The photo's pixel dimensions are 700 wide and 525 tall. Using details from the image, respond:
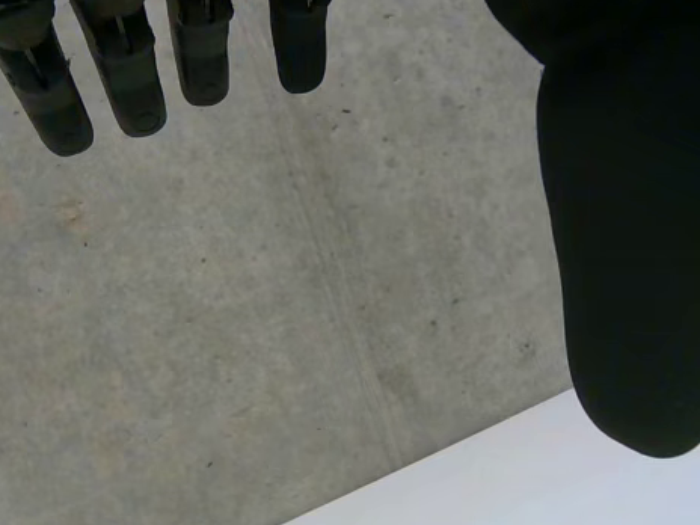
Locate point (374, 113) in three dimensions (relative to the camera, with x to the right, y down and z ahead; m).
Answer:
(0.028, -0.173, 0.709)

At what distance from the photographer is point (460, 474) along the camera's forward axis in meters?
0.65

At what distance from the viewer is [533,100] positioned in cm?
77.6

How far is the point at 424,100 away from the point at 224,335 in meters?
0.37

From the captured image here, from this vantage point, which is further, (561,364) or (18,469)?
(561,364)

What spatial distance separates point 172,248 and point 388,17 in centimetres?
36.8

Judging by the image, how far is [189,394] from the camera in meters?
0.64

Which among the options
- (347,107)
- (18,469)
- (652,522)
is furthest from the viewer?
(347,107)

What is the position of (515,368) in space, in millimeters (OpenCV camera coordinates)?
(212, 137, 765)

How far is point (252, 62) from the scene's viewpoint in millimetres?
665

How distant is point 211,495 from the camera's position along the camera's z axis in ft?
2.12

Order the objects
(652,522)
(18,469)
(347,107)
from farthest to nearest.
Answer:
(347,107), (18,469), (652,522)

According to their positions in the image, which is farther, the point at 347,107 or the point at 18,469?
the point at 347,107

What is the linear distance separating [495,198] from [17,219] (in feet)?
1.80

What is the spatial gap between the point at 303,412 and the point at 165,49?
1.407 feet

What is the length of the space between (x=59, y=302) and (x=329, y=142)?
0.34 metres

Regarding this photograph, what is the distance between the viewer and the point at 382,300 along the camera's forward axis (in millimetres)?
710

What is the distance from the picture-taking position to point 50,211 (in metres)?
0.60

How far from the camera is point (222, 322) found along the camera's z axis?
25.68 inches

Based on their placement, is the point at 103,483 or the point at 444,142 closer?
the point at 103,483

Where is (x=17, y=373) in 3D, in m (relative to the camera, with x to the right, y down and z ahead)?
(-0.344, 0.114, 0.586)

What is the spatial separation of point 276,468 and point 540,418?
325mm

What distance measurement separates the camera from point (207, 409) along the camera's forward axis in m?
0.65
